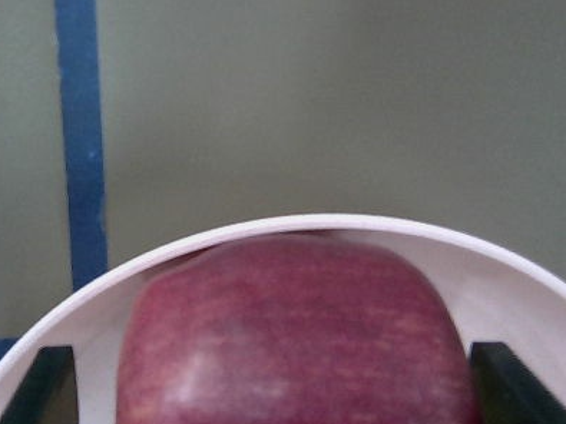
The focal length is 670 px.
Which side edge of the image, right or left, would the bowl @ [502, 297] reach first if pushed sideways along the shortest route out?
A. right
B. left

A

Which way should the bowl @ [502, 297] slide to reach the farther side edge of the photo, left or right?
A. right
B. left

B

